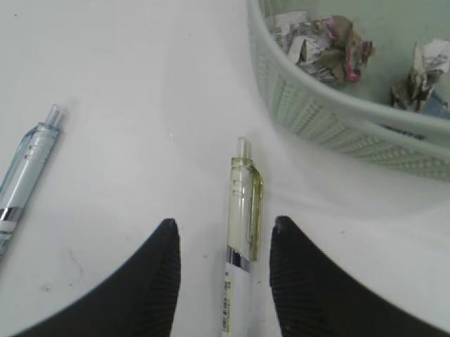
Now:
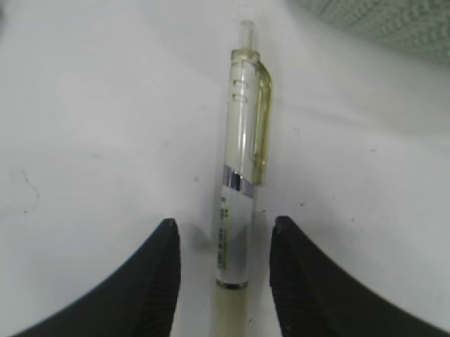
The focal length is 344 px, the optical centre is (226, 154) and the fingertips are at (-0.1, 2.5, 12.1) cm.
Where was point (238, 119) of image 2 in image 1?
[237, 209]
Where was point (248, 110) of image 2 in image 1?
[245, 202]
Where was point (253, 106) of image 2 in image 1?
[248, 199]
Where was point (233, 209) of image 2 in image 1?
[234, 281]
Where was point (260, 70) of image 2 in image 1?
[253, 172]
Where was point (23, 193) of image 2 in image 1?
[69, 267]
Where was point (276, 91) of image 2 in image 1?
[266, 187]
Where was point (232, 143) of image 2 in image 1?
[233, 228]
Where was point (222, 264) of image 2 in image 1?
[226, 328]
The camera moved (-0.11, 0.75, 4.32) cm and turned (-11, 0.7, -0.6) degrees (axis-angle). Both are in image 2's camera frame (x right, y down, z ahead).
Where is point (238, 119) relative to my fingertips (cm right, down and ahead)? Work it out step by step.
Match in image 1: (237, 209)
Lens distortion: small
Without the rotation = (237, 209) rotated by (11, -0.7, 0.6) degrees = (232, 143)
Shift in y = 143 − 119 = 24 px
Pixels from centre = 143 − 154 = -11 px
Depth = (focal length × move down − pixels from centre × move ahead) / shift = (344 × 0.75 − (-11) × 4.32) / 24 = (258 − (-47.52)) / 24 = 305.52 / 24 = 12.7 cm
Right of the camera = (x − centre x) × depth / focal length = (238 − 226) × 12.7 / 344 = 0.4 cm
Down from the camera = (y − centre y) × depth / focal length = (119 − 154) × 12.7 / 344 = -1.3 cm
From the fingertips = (right, down, depth) − fingertips = (0.4, -1.3, 12.7) − (-0.1, 2.5, 12.1) = (0.5, -3.8, 0.6) cm
Between the fingers? no
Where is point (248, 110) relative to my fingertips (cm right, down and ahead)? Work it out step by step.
Match in image 1: (245, 202)
Lens distortion: small
Without the rotation = (245, 202) rotated by (11, -0.7, 0.6) degrees = (240, 136)
Shift in y = 136 − 110 = 26 px
Pixels from centre = 136 − 154 = -18 px
Depth = (focal length × move down − pixels from centre × move ahead) / shift = (344 × 0.75 − (-18) × 4.32) / 26 = (258 − (-77.76)) / 26 = 335.76 / 26 = 12.9 cm
Right of the camera = (x − centre x) × depth / focal length = (248 − 226) × 12.9 / 344 = 0.8 cm
Down from the camera = (y − centre y) × depth / focal length = (110 − 154) × 12.9 / 344 = -1.7 cm
From the fingertips = (right, down, depth) − fingertips = (0.8, -1.7, 12.9) − (-0.1, 2.5, 12.1) = (0.9, -4.2, 0.8) cm
Between the fingers? no
